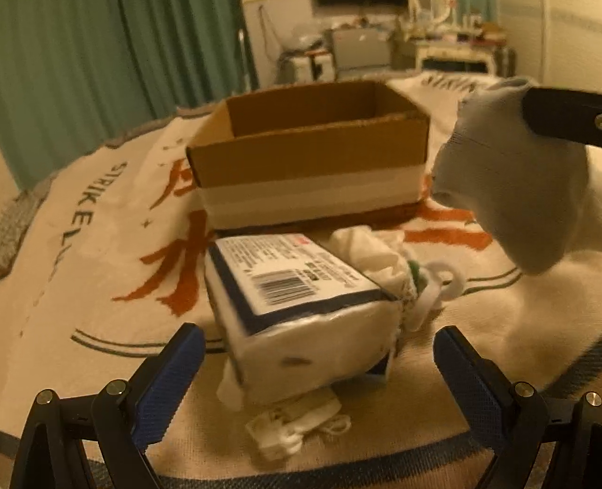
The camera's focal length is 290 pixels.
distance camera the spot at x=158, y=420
6.8 cm

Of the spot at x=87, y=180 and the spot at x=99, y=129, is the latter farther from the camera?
yes

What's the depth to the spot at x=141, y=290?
27.5 cm

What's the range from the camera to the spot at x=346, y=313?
12.4 cm

